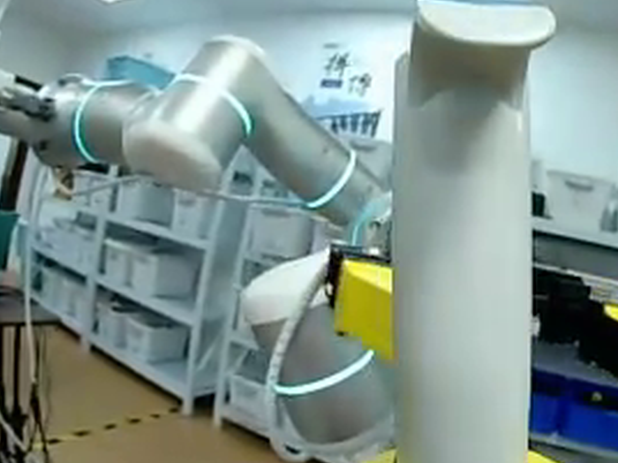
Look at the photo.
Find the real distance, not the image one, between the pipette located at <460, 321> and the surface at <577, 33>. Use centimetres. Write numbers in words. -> two hundred eighty-three centimetres
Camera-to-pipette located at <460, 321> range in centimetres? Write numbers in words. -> eight centimetres
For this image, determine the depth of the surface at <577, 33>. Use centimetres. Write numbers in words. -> two hundred twenty-six centimetres
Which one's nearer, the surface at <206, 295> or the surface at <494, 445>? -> the surface at <494, 445>
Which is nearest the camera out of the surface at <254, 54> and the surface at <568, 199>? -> the surface at <254, 54>
